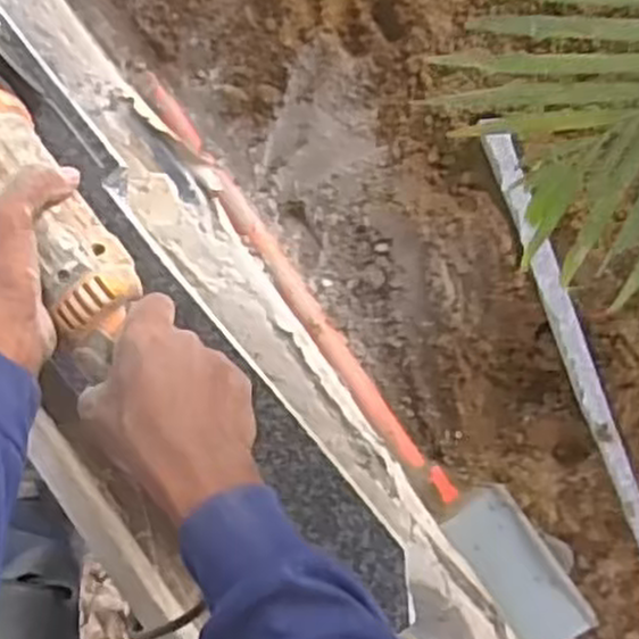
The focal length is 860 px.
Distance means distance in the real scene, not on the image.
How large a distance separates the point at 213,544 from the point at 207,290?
250 mm

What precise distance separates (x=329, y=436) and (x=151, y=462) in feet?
0.602

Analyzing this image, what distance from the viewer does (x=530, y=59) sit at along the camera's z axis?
2.246ft

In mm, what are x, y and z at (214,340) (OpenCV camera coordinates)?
(-71, 14, 575)

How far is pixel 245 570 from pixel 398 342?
1.109 feet

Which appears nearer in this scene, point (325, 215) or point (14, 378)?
point (14, 378)

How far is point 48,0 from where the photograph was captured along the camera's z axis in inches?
24.83

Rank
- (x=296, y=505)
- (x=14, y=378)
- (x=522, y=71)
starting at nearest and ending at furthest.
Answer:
1. (x=14, y=378)
2. (x=296, y=505)
3. (x=522, y=71)

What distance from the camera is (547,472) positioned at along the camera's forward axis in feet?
2.246

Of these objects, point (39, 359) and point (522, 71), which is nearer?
point (39, 359)

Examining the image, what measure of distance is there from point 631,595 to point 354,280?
1.080ft

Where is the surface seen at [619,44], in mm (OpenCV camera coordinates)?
(215, -199, 662)

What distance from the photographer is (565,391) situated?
688 mm

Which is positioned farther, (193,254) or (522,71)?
(522,71)

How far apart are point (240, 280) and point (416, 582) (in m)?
0.242

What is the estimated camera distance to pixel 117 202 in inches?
23.18

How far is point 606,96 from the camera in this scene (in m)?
0.659

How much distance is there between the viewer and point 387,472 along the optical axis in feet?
1.967

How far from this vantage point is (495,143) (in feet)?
2.202

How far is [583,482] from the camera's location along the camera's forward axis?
2.235ft

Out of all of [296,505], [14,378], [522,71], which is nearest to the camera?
[14,378]

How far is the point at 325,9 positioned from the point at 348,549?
0.416 metres

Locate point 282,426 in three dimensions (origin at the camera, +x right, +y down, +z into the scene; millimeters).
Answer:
(-26, 72, 573)
